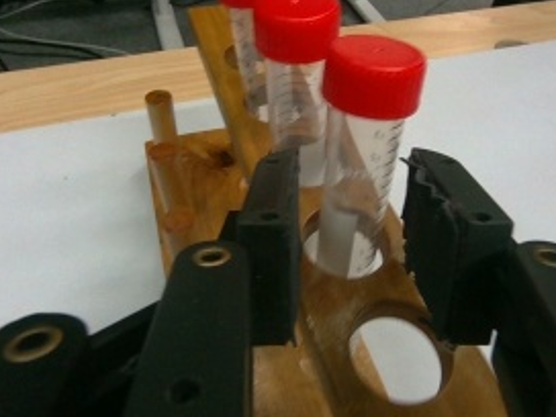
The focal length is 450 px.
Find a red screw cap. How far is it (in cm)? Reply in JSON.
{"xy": [375, 64], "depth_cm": 6.8}
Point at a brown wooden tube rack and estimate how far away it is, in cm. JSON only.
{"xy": [332, 391], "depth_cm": 9.0}
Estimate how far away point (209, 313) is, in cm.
5.7
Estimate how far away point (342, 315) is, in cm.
10.1
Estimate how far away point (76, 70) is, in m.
0.33
